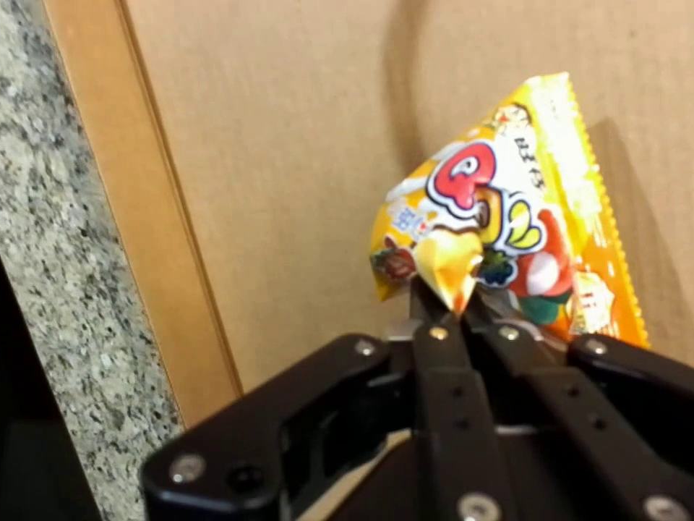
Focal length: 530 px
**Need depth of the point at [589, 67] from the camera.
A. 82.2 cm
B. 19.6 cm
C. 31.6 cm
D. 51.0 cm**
B

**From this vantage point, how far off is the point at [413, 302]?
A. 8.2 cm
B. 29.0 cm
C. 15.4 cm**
C

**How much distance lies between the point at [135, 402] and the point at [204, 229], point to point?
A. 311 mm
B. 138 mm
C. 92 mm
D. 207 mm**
B

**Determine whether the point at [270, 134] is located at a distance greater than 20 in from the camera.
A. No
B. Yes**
A

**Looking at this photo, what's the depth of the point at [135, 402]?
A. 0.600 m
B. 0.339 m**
B

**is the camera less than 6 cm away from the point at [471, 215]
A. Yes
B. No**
B

